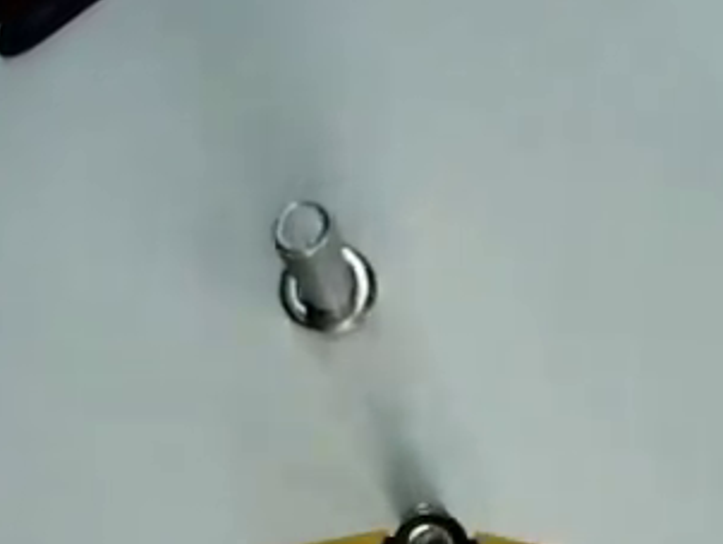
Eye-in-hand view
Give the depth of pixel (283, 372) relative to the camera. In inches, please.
~7.8 in
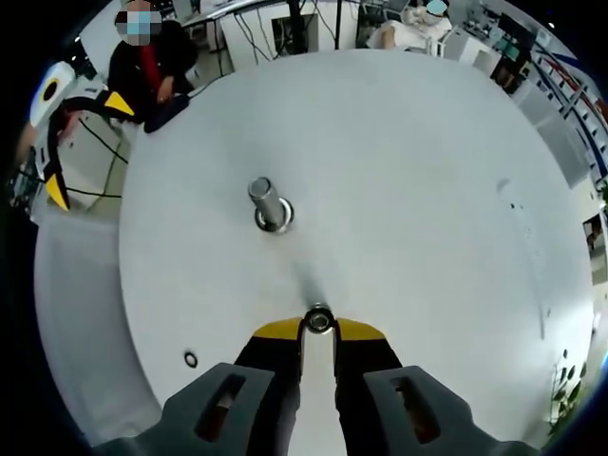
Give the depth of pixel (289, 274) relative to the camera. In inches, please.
~7.2 in
